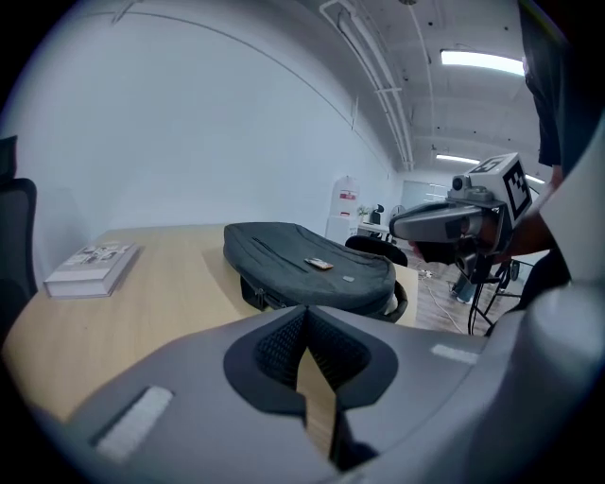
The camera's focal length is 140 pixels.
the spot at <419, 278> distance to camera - 1.980 m
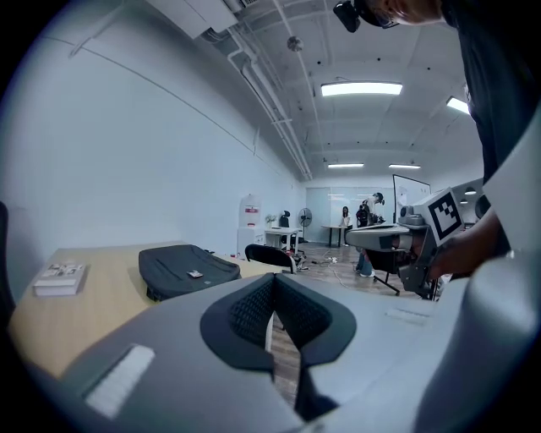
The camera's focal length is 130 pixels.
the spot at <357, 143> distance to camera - 3.267 m
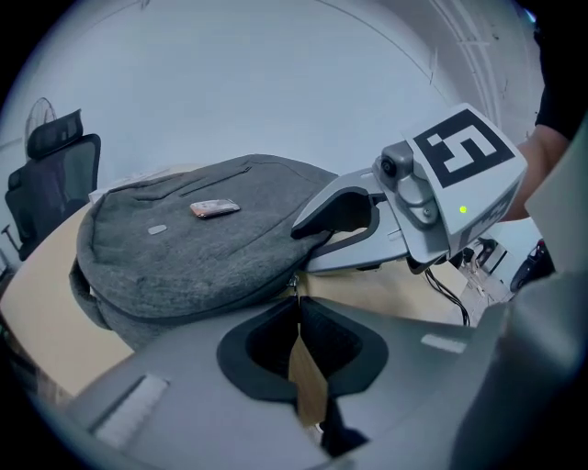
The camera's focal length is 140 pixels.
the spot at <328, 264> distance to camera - 0.121 m
